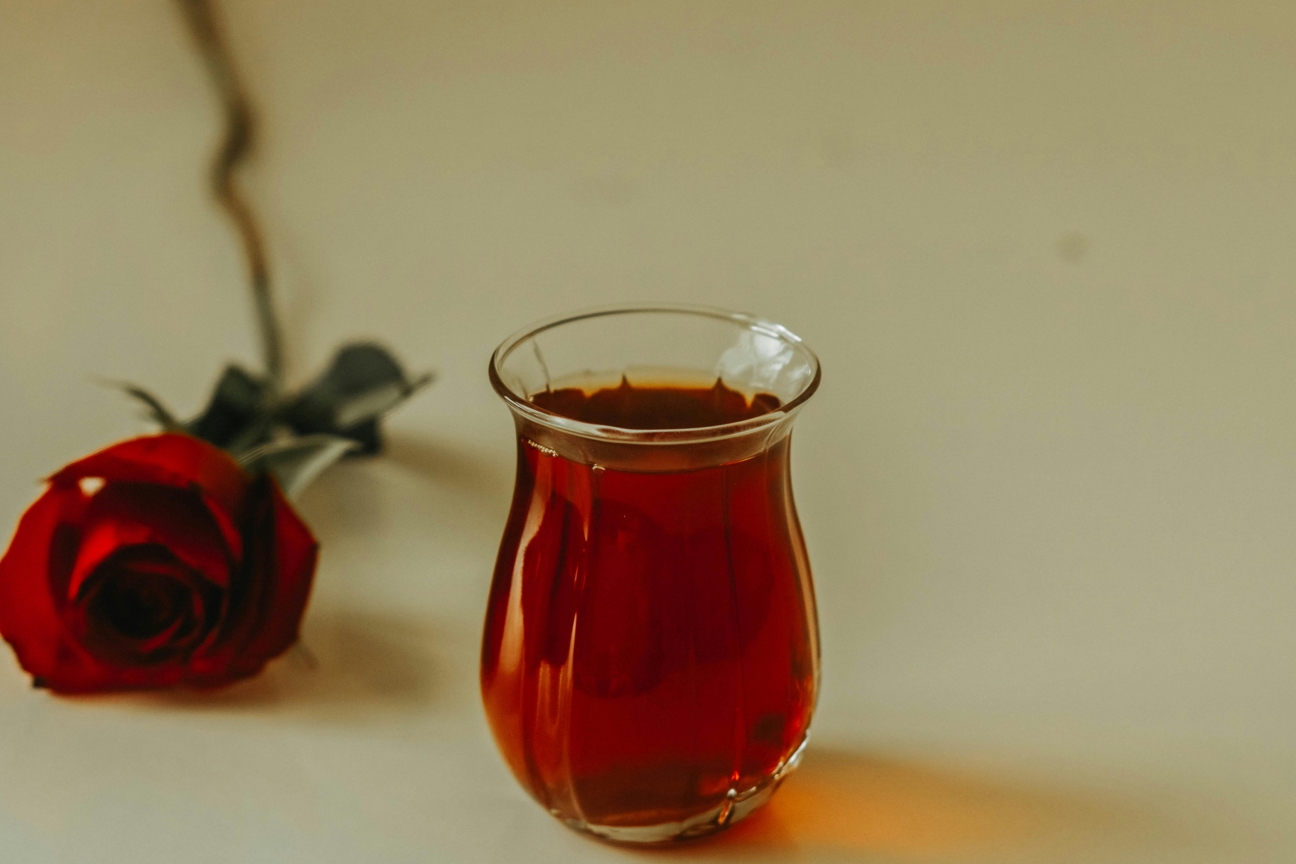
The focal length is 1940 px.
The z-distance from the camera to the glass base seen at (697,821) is 34 cm.
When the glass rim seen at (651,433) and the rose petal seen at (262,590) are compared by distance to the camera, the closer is the glass rim.
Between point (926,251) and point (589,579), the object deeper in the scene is point (926,251).
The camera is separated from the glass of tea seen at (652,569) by 32 cm.
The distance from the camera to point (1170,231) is 49 cm.
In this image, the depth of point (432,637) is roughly 42 cm.
